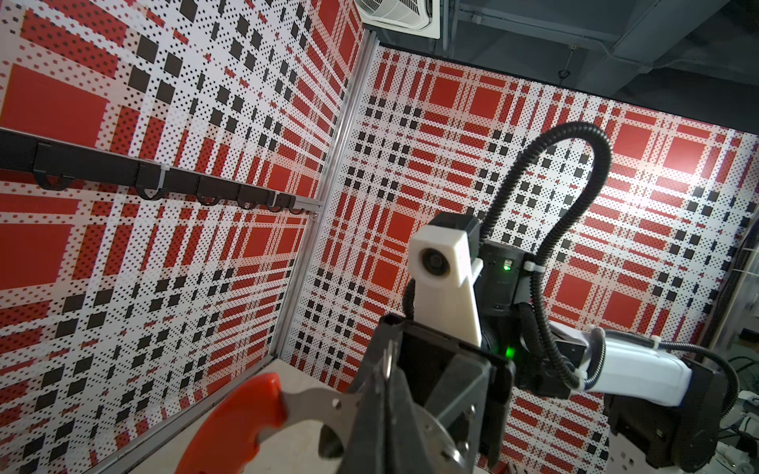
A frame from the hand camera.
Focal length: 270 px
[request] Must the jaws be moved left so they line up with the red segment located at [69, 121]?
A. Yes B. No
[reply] A
